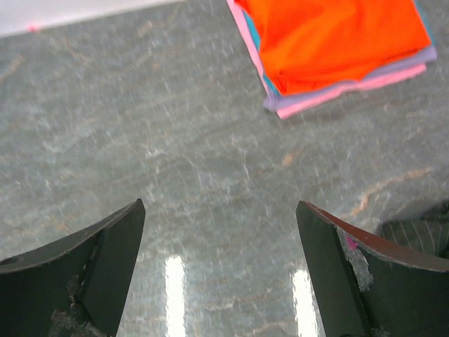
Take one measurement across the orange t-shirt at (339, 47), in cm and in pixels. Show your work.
Actual size ≈ 20.4 cm
Opposite edges: (260, 47), (425, 47)
Apparent size = 425 − 260 = 165 px
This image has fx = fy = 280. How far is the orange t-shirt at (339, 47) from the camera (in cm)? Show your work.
Distance = focal length × actual size / apparent size = 280 × 20.4 / 165 = 34.6 cm
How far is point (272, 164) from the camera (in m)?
0.393
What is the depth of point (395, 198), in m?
0.352
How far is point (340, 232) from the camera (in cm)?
9.8
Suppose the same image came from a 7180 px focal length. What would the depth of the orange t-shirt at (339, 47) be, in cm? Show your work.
Distance = focal length × actual size / apparent size = 7180 × 20.4 / 165 = 887.7 cm
